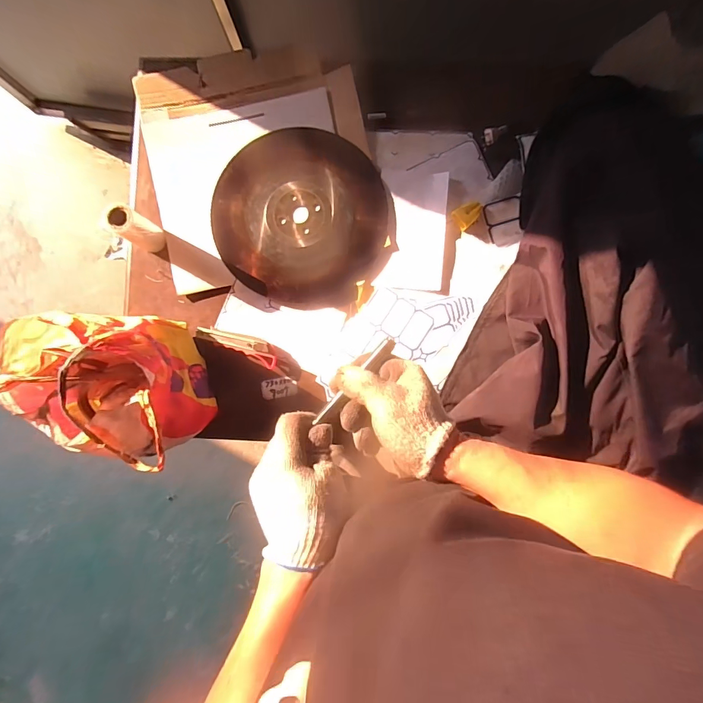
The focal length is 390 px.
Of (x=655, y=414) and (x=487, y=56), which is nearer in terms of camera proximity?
(x=655, y=414)

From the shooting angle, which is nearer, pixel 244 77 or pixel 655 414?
pixel 655 414

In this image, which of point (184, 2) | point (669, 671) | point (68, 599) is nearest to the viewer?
point (669, 671)

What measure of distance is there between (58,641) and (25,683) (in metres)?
0.161

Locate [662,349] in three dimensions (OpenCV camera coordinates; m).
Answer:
(0.433, -0.003, 0.537)

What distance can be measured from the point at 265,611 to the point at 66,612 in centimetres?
160.4

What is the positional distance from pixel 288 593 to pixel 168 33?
2113 millimetres

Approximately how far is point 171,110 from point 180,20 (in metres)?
1.383

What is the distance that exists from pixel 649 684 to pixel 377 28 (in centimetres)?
124.8

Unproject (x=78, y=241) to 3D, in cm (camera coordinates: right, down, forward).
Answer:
(-103.4, -41.7, 145.9)

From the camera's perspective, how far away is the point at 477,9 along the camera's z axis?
0.908 m

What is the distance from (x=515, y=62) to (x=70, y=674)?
94.98 inches

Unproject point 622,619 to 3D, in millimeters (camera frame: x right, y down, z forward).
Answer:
(130, 128, 185)

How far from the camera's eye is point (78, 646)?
4.651 feet

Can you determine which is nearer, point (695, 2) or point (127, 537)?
point (695, 2)

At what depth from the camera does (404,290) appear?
26.73 inches

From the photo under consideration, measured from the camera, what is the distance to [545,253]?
57.7 cm

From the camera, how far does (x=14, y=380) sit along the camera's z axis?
427 millimetres

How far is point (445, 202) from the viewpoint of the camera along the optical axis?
67.5cm

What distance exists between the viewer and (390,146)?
0.689 m

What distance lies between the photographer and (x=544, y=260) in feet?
1.908

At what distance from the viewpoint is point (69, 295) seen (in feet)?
4.772

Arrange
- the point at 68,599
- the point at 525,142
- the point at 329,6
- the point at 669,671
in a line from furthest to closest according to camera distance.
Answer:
the point at 68,599, the point at 329,6, the point at 525,142, the point at 669,671
